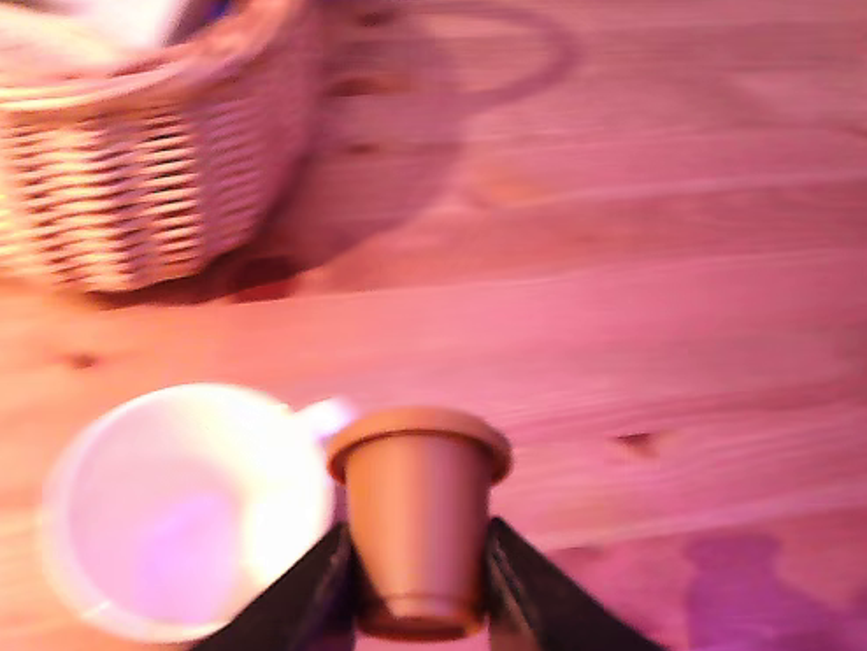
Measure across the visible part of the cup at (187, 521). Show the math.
Actual span ≈ 8.3 cm
Edges: (170, 642), (208, 383)
Span in the image = √((208 − 170)² + (642 − 383)²) = 262 px
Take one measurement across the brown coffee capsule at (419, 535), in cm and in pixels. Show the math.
Actual span ≈ 3.4 cm
Edges: (419, 407), (419, 641)
Span in the image = 641 − 407 = 234 px
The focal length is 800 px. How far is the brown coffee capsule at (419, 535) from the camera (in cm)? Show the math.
Distance = focal length × actual span ÷ span in the image = 800 × 3.4 ÷ 234 = 11.6 cm
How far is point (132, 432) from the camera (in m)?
0.268
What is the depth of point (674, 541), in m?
0.334
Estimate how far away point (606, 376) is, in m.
0.376
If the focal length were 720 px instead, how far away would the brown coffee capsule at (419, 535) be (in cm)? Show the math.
Distance = focal length × actual span ÷ span in the image = 720 × 3.4 ÷ 234 = 10.5 cm
